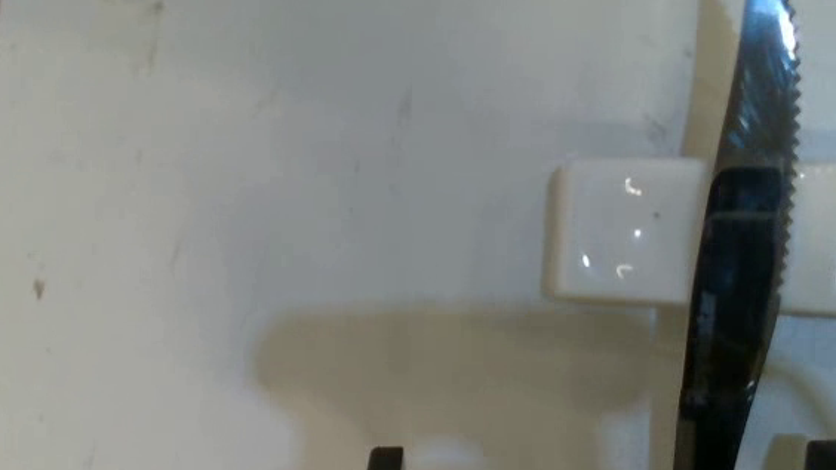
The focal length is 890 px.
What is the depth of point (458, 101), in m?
0.219
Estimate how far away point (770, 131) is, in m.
0.184
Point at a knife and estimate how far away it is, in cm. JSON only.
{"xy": [743, 240], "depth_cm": 18.4}
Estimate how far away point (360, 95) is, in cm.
22.4
